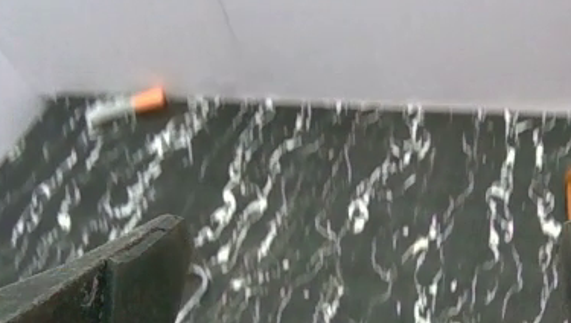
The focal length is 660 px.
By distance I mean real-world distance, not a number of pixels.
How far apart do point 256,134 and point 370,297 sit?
1.031 ft

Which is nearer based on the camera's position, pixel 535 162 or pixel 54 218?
pixel 535 162

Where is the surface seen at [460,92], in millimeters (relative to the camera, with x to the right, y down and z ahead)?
(222, -88, 814)

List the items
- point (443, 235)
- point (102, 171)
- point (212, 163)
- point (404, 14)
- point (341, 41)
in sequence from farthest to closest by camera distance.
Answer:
1. point (102, 171)
2. point (212, 163)
3. point (341, 41)
4. point (404, 14)
5. point (443, 235)

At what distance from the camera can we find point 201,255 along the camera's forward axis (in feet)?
2.597

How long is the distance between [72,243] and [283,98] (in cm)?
32.7

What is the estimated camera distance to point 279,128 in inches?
35.48

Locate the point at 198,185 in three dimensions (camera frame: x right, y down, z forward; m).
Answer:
(-0.105, 0.030, 0.873)

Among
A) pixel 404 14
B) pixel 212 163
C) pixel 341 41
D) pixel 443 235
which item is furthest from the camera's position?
pixel 212 163

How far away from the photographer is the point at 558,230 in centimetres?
65.4

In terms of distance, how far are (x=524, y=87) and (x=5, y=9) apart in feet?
2.425

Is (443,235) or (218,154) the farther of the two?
(218,154)

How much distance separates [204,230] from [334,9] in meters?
0.306

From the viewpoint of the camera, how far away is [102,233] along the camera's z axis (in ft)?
2.838

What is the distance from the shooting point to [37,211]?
3.066 ft

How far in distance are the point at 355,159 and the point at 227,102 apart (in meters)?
0.242

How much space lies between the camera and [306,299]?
700mm

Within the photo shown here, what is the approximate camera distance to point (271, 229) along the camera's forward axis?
0.782 metres

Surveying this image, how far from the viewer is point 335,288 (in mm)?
696

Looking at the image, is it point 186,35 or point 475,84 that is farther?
point 186,35

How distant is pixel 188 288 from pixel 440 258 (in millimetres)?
282

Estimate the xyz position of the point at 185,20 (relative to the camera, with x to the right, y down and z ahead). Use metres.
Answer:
(-0.128, -0.186, 0.907)

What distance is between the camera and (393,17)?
0.772 meters
